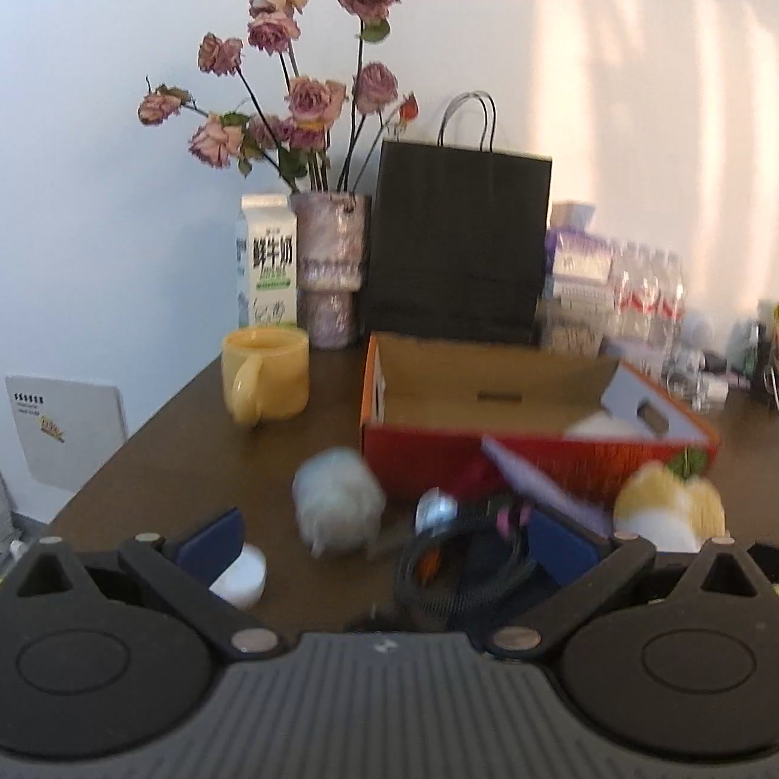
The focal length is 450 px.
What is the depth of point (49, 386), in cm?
88.3
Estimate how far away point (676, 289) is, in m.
0.691
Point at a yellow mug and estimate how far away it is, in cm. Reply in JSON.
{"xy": [262, 361], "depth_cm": 43.3}
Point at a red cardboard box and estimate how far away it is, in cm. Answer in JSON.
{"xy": [432, 396], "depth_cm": 54.9}
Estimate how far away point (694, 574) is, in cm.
7.1
